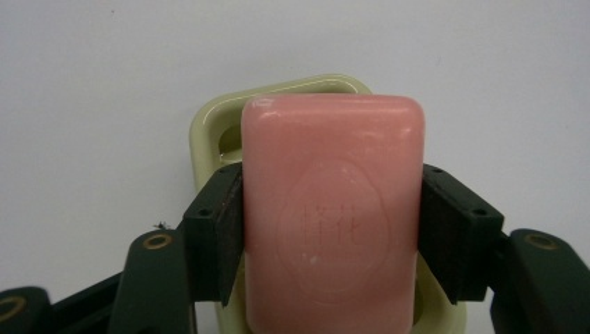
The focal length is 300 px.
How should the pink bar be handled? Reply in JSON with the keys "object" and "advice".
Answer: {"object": "pink bar of soap", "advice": "Grip it by its two long sides with gentle, even pressure, since it may be slippery and can dent."}
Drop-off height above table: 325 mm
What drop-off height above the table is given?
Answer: The drop-off height given is 325 mm above the table.
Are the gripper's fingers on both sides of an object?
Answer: Yes, there is a finger on each side of it.
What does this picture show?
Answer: Two dark gripper fingers are on either side of a pink bar of soap, with a pale yellow-green dish beneath it on a plain light surface.
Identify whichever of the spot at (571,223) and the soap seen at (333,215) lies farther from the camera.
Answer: spot at (571,223)
